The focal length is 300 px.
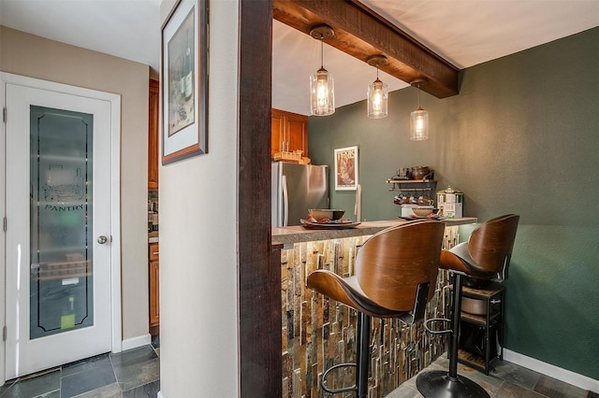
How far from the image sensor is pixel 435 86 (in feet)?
8.86

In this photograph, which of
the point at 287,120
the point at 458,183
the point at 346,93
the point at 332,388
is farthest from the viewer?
the point at 287,120

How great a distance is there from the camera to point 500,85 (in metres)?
2.59

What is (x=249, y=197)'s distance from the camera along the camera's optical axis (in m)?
1.05

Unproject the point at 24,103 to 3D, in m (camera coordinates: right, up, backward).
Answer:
(-2.05, 0.72, -2.23)

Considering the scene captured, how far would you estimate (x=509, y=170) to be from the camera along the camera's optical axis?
2531 mm

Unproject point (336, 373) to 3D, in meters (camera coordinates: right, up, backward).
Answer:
(0.22, -1.02, -1.75)

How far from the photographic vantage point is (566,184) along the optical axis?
88.7 inches

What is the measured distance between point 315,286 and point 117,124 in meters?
2.29

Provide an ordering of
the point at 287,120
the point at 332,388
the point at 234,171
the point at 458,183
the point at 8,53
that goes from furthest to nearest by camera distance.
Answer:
1. the point at 287,120
2. the point at 458,183
3. the point at 8,53
4. the point at 332,388
5. the point at 234,171

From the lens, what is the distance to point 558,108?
2297mm

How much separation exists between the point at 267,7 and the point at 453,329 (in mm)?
2232

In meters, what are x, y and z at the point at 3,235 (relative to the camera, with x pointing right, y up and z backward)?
(-2.13, -0.27, -2.14)

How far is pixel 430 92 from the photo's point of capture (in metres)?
2.88

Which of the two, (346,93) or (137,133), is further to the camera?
(346,93)

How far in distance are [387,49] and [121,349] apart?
3239mm

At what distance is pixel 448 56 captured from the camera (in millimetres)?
2598

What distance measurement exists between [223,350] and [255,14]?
1.25 metres

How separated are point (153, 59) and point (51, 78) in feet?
2.54

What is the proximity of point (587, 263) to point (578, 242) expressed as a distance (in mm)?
160

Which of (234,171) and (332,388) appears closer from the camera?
(234,171)

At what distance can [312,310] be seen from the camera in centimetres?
162

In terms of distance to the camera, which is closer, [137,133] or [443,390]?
[443,390]
